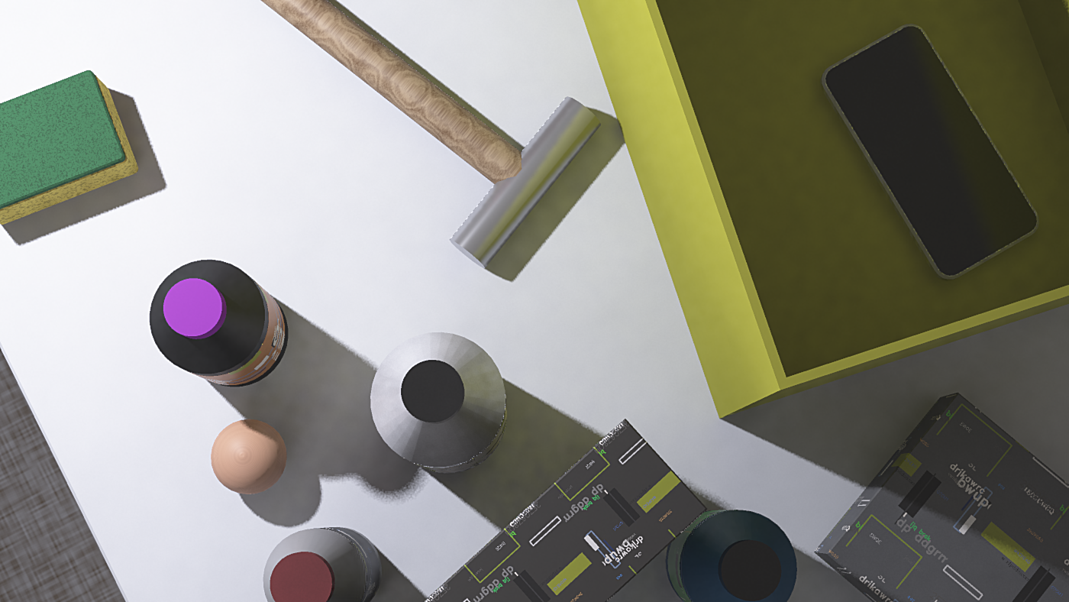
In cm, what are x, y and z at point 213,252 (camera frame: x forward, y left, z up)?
(95.3, 19.1, 2.9)

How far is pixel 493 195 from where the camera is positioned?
0.94 m

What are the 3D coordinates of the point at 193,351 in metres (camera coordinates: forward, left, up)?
(0.842, 0.179, -0.026)

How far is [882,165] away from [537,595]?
14.46 inches

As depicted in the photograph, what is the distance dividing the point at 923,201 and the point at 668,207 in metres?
0.17

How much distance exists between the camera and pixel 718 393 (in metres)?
0.92

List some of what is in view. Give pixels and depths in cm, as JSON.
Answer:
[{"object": "ball", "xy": [248, 456], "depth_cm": 89.5}, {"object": "phone", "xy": [929, 152], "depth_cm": 95.4}]

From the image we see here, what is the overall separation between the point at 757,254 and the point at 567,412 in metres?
0.15

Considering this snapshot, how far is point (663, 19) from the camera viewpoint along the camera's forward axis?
97.2 cm

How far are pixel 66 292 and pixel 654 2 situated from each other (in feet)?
1.35

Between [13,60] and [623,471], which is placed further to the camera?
[13,60]

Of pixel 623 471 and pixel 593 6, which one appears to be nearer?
pixel 623 471

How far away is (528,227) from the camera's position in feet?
3.14

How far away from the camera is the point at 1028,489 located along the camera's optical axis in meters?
0.90

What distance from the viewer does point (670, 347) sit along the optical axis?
949mm

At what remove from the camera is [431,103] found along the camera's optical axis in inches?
37.02

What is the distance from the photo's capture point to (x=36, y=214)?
95.5 cm

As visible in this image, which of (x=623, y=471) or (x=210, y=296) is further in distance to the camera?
(x=210, y=296)
